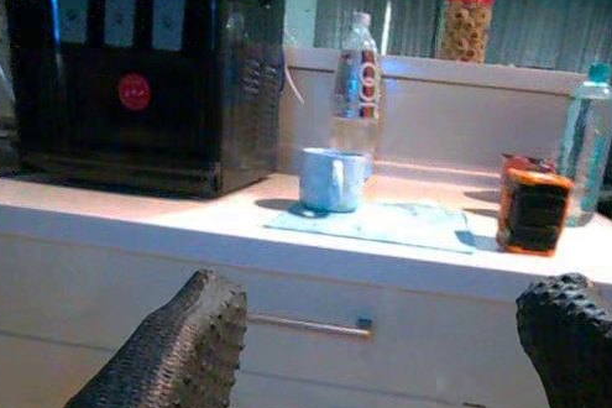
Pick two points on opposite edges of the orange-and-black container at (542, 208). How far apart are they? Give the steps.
Physical size ≈ 6.9 cm
Edges: (500, 201), (567, 213)
Size in pixels = √((567 - 500)² + (213 - 201)²) = 68 px
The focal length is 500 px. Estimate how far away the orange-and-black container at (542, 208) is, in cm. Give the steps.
Depth = focal length × physical size / size in pixels = 500 × 6.9 / 68 = 50.7 cm
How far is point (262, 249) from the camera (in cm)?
47.6
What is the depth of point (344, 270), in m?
0.469
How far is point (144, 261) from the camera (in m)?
0.500
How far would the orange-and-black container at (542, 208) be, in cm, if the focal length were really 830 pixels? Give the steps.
Depth = focal length × physical size / size in pixels = 830 × 6.9 / 68 = 84.2 cm
